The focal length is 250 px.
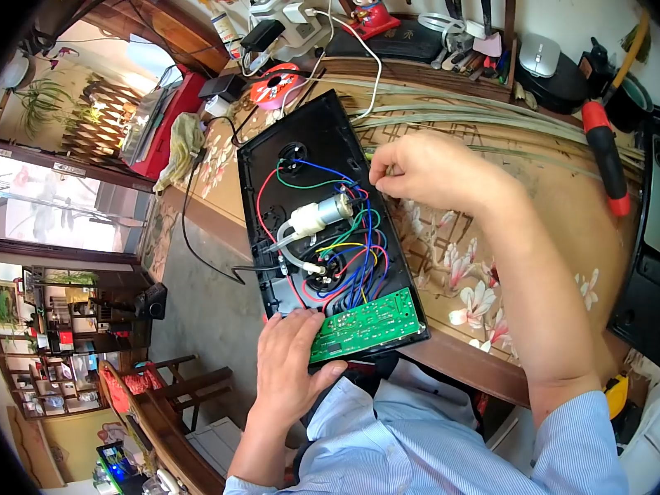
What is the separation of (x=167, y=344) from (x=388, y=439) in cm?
220.9

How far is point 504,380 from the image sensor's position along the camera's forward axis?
22.0 cm

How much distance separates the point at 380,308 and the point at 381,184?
13.1 cm

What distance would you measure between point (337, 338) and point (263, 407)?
0.129 metres

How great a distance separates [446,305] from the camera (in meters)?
0.266

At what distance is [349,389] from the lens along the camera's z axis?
1.455 ft

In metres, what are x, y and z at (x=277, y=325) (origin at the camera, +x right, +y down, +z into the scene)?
(-0.062, 0.091, 0.285)

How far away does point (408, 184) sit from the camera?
0.719 ft

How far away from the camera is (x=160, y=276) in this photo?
6.051 feet

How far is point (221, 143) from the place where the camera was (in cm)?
47.4

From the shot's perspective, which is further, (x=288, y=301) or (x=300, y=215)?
(x=288, y=301)

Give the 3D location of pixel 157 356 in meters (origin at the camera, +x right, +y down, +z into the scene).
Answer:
(-1.715, 1.045, 1.891)

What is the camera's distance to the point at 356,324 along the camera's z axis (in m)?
0.257

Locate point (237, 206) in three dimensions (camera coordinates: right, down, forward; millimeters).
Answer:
(-166, -73, 429)

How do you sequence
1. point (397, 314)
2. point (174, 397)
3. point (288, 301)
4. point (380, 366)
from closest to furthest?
point (397, 314), point (288, 301), point (380, 366), point (174, 397)

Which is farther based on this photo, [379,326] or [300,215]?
[300,215]

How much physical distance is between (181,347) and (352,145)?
2015mm

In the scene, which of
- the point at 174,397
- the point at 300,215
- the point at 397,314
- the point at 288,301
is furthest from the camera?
the point at 174,397

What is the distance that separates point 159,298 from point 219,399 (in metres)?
1.026

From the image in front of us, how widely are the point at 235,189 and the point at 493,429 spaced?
3.853ft

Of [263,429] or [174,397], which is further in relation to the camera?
[174,397]

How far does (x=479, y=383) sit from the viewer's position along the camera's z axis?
234mm

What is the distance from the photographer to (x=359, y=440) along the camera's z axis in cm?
26.4
